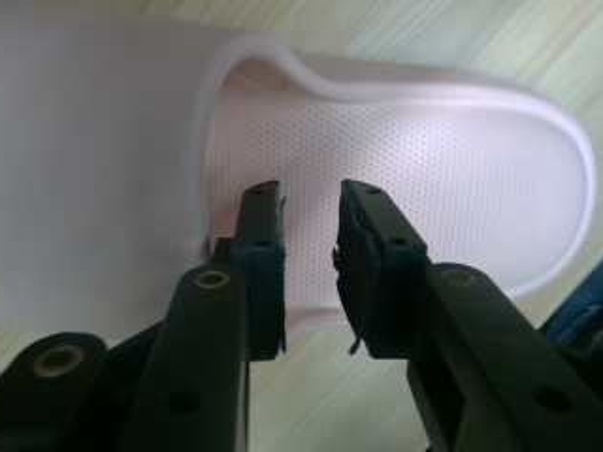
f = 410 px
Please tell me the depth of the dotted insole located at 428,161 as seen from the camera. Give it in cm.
16.3 centimeters.
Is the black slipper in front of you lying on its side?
The slipper is pale pink, not black.
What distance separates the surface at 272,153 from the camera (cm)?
14.5 centimeters.
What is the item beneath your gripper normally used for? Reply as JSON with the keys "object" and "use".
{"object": "slipper", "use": "worn on the foot, usually indoors"}
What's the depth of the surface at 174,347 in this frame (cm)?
6.0 centimeters.
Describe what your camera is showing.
My dark two-fingered gripper is open above a pale slip-on shoe with a textured footbed, which rests on a light wood-grain surface.
